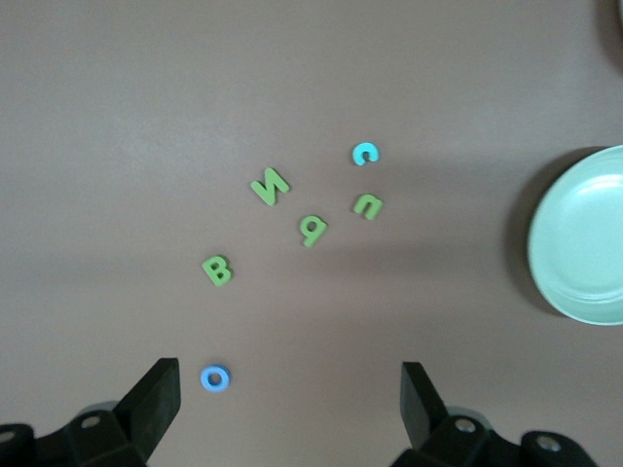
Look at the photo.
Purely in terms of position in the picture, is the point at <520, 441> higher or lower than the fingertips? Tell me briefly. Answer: In the picture, the point at <520, 441> appears lower than the fingertips.
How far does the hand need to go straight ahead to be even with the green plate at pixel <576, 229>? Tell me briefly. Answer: About 0.258 meters, forward only.
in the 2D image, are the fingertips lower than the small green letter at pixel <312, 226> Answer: Yes.
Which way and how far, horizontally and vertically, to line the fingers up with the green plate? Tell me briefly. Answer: Correction is 0.302 meters to the right and 0.049 meters up.
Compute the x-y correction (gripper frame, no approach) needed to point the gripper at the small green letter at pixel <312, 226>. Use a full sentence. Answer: The gripper should go 0.008 meters to the right and 0.053 meters up.
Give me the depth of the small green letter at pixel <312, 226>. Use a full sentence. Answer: The small green letter at pixel <312, 226> sits about 0.414 meters away.
